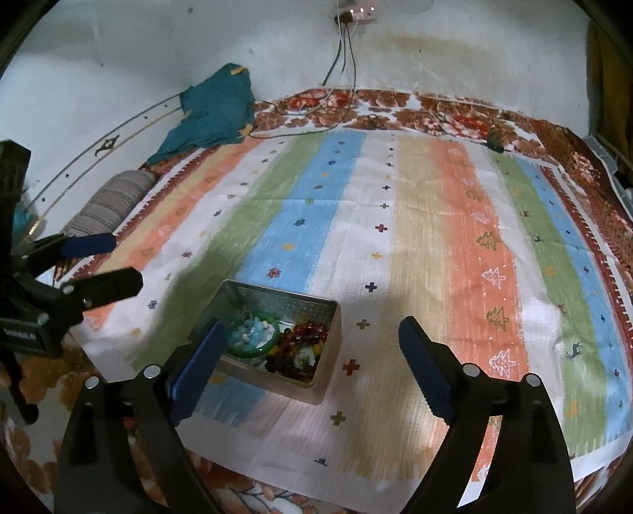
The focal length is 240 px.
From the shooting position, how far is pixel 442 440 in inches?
6.56

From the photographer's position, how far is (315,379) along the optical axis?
17.8cm

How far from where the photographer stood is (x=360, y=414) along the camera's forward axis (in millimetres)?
202

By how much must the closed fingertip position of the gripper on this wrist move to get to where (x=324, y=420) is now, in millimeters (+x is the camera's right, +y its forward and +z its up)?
(7, 71, -123)

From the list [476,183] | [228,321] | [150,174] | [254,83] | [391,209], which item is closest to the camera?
[228,321]

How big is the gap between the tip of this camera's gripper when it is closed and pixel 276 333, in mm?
165

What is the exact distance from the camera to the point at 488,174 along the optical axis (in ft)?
1.53

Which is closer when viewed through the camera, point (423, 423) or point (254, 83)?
point (423, 423)

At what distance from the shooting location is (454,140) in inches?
23.54

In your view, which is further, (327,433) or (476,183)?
(476,183)

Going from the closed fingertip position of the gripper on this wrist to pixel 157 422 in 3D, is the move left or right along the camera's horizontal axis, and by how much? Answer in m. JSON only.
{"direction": "left", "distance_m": 0.046}

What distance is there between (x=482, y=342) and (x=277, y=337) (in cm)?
25.1

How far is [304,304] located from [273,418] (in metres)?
0.12

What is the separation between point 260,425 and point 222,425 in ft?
0.13

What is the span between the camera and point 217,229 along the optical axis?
44.0 centimetres

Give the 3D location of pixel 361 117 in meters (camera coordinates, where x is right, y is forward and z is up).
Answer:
(0.162, 0.757, 0.503)

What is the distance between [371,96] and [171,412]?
1070mm

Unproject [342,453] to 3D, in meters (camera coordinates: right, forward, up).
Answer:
(0.025, 0.173, -0.182)

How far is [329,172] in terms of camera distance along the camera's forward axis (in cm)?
52.8

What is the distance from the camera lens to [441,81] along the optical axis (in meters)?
0.69

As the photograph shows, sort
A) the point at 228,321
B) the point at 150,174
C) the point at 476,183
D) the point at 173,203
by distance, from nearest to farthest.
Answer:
the point at 228,321, the point at 476,183, the point at 173,203, the point at 150,174

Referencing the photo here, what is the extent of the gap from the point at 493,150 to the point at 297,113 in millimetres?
737

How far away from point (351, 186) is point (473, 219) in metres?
0.25

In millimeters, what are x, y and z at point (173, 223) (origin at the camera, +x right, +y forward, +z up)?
(-324, 484, 79)

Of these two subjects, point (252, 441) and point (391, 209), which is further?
point (391, 209)

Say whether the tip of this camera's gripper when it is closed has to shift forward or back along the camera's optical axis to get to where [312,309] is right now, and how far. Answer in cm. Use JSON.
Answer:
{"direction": "forward", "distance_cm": 12.5}

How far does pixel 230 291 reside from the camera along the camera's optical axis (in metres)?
0.28
